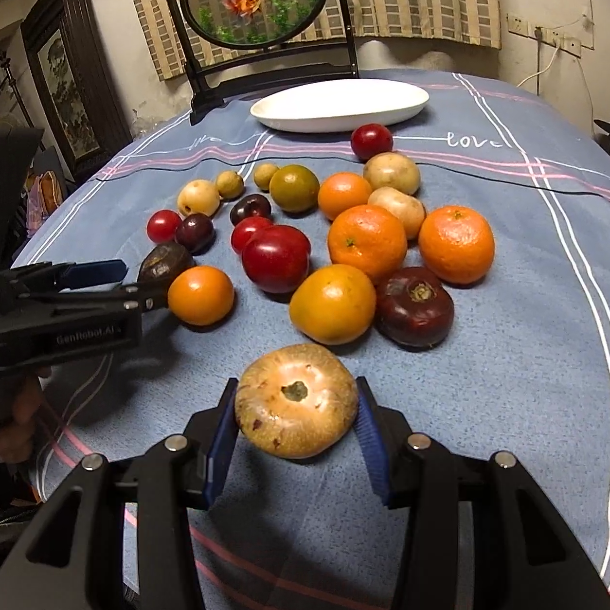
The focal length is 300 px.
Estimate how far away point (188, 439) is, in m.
0.076
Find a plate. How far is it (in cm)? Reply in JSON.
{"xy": [331, 105], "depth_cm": 39.0}
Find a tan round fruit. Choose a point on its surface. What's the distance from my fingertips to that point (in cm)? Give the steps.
Where the fingertips would meet: at (301, 392), depth ~ 12.9 cm
Tan round fruit: at (296, 399), depth ~ 10.1 cm
Ahead = object depth - fingertip depth = 10.1 - 12.9 = -2.8 cm
Right of the fingertips ~ -0.2 cm
Down from the fingertips ~ -0.5 cm
Total distance = sqrt(ahead**2 + right**2 + down**2) = sqrt((-2.8)**2 + (-0.2)**2 + (-0.5)**2) = 2.9 cm
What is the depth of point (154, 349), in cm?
16.5
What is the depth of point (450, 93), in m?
0.366
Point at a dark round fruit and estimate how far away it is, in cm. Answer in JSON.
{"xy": [415, 309], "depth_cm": 12.9}
